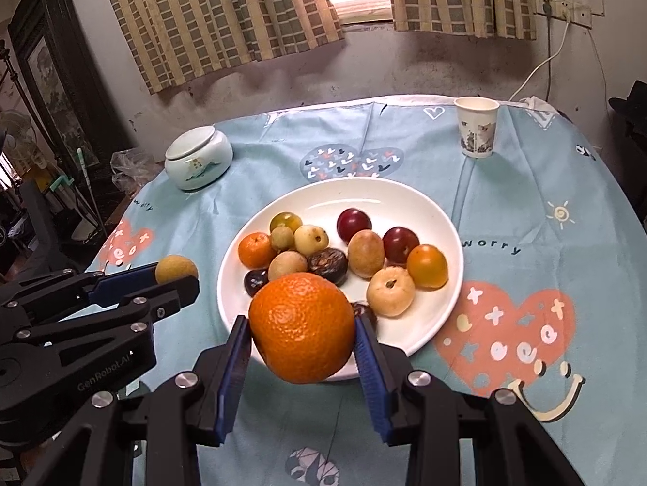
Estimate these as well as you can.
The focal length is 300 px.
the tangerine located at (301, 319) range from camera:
103 millimeters.
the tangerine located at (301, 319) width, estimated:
39 millimeters.
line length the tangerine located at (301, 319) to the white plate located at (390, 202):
273 millimeters.
